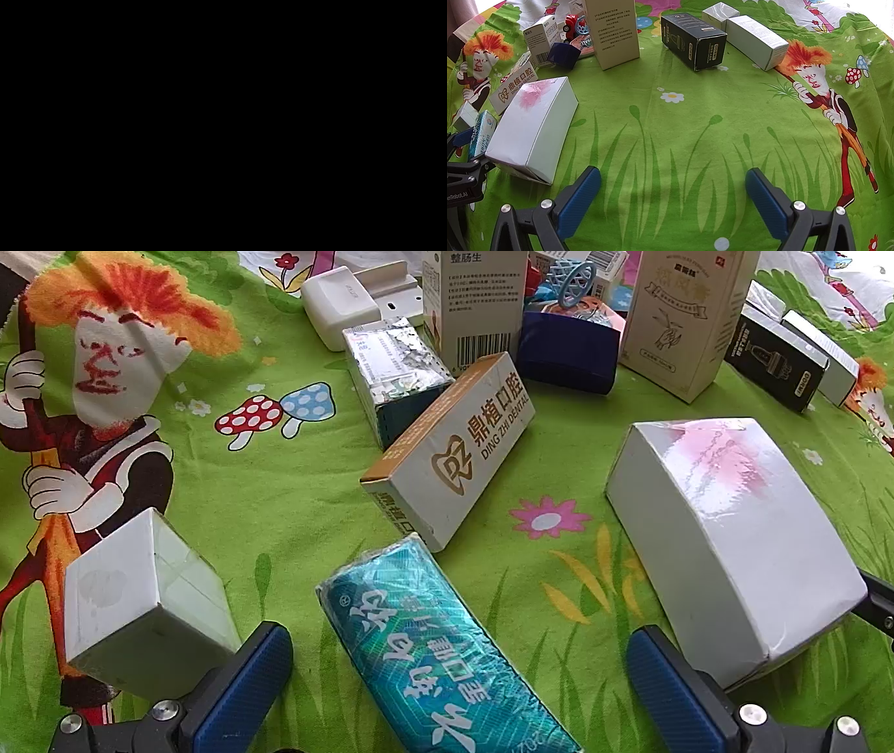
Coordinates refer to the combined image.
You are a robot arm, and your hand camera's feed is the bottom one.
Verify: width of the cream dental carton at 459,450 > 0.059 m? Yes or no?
no
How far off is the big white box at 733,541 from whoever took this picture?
0.092 m
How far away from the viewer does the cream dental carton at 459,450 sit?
0.129 m
